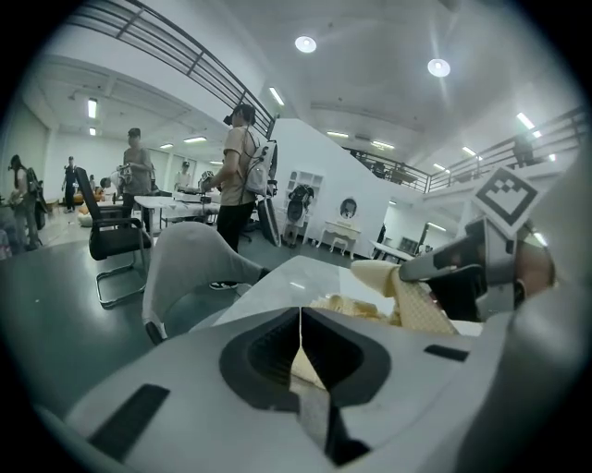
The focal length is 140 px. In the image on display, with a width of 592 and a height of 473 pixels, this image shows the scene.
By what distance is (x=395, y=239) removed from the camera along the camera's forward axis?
5525 millimetres

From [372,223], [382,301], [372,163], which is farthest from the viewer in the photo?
[372,163]

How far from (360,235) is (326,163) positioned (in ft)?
7.28

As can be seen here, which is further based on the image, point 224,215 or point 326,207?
point 326,207

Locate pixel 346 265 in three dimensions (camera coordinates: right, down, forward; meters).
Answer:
(1.022, 0.618, 2.917)

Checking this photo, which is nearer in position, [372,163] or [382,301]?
[382,301]

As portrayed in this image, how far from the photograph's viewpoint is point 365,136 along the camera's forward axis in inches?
246.26

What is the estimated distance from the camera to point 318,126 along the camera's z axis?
6.88 m

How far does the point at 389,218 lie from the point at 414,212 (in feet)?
4.02

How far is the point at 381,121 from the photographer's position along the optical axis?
4.75 metres

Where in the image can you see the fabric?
[413,300]

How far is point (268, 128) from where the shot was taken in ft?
13.08

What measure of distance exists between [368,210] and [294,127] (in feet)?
11.14

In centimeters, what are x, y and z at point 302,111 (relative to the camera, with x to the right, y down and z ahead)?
(17.3, -593.7, 526.1)

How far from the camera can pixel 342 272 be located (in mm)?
567

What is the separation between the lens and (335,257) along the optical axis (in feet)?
10.73

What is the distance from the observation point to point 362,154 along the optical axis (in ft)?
16.32

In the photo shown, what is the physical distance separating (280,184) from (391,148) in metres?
6.97
